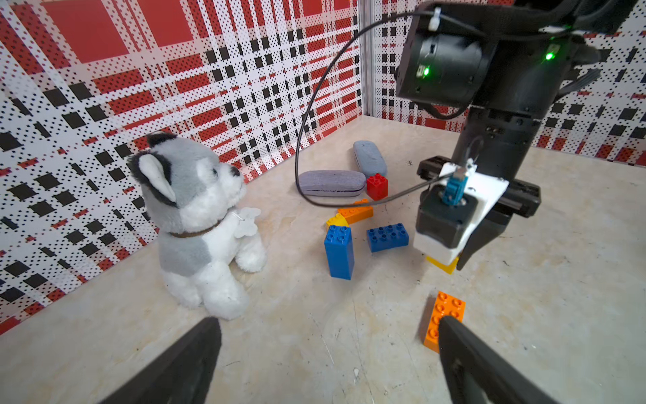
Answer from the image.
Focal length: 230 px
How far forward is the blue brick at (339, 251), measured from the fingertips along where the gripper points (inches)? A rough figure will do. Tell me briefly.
About 7 inches, forward only.
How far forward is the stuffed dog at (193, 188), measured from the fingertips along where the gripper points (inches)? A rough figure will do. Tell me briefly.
About 7 inches, forward only.
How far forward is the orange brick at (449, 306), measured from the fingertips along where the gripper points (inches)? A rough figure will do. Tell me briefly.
About 5 inches, forward only.
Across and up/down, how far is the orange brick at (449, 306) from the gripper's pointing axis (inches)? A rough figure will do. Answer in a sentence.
Shift 6 inches to the right and 6 inches down.
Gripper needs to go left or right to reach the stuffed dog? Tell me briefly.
Left, as far as I can tell.
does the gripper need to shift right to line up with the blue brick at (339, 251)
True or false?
true
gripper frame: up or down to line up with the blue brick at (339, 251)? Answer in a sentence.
In the tool frame, the vertical direction toward the blue brick at (339, 251) is down.
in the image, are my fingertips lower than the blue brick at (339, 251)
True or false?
True.
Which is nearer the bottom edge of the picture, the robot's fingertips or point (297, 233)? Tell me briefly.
The robot's fingertips are nearer the bottom of the picture than point (297, 233).
